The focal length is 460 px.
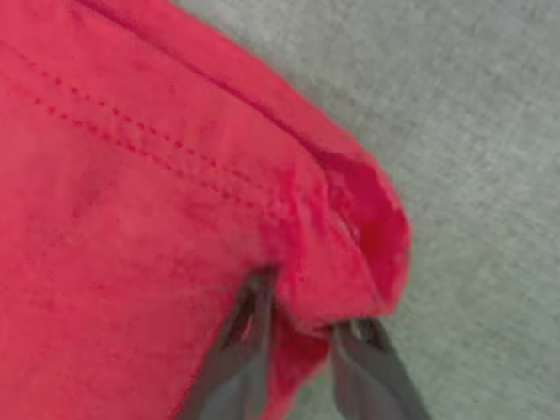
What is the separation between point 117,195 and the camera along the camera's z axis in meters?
0.093

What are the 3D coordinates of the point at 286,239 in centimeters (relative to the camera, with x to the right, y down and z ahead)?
(0.1, 0.6, 9.4)

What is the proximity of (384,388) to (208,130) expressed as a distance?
5.7cm

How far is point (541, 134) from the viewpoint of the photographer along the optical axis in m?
0.101

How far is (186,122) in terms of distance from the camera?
0.092m

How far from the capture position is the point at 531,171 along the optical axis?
10.2 centimetres

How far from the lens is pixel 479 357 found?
10.6 cm

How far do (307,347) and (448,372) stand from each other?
1.46 inches

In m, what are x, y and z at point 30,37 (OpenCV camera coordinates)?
(-0.046, -0.032, 0.090)

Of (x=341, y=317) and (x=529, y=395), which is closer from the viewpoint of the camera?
(x=341, y=317)

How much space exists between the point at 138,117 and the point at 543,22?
0.086 meters

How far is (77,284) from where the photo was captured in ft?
0.309

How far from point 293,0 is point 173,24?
0.024 m

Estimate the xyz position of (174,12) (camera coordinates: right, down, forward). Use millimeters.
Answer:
(-20, -37, 91)

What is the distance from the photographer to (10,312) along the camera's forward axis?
9.4cm

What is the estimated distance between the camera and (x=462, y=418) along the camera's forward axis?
0.352ft

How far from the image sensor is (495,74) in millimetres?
100

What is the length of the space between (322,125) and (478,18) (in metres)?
0.040

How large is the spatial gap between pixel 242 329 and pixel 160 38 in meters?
0.057
